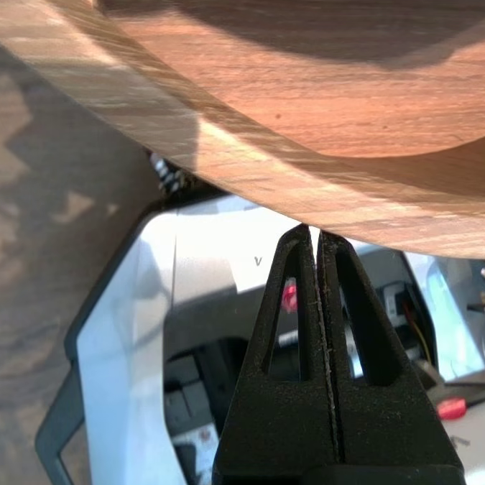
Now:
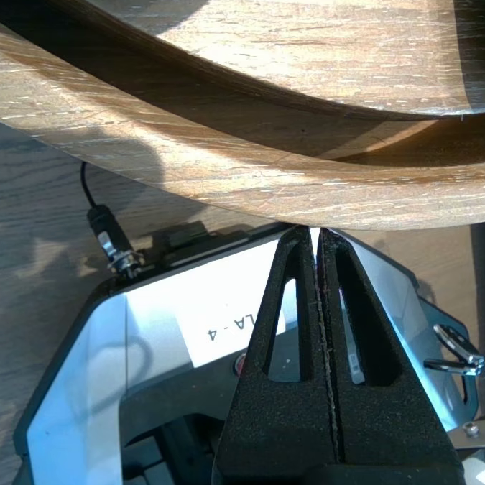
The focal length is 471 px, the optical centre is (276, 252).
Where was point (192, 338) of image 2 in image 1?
[237, 264]
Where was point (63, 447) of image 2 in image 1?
[110, 356]
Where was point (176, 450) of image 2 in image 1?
[210, 376]
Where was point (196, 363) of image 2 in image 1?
[240, 288]
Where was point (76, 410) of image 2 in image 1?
[123, 322]
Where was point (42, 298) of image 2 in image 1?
[89, 220]
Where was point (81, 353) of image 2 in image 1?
[131, 268]
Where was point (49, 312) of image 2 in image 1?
[96, 234]
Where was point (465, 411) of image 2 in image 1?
out of view
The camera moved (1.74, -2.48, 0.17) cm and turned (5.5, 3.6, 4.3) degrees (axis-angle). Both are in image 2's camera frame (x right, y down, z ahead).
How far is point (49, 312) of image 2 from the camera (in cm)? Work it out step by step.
In image 1: (96, 234)
Lens distortion: small
Corrected for the turn = (96, 234) rotated by (-5.5, -3.6, -4.3) degrees = (62, 294)
Disparity in y = 294 - 312 = -18 px
Pixels from centre = 294 - 252 = 42 px
Depth = (focal length * move down - pixels from centre * move ahead) / disparity = (471 * (-2.48) - 42 * 0.17) / (-18) = (-1168.08 - 7.14) / (-18) = -1175.22 / (-18) = 65.3 cm
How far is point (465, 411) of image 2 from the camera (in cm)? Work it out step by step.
In image 1: out of view, so can't triangulate
Depth by eye ~ 60.5 cm
